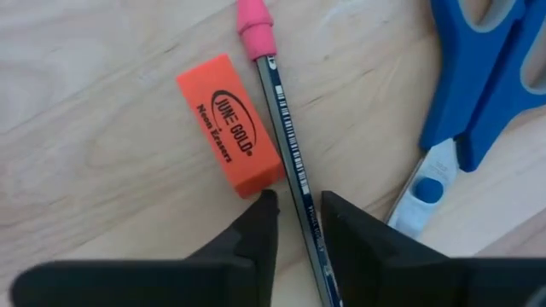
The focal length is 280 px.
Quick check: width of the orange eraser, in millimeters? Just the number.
19
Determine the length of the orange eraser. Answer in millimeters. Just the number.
48
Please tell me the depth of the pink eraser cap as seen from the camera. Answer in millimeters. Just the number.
91
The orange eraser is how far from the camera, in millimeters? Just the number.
92
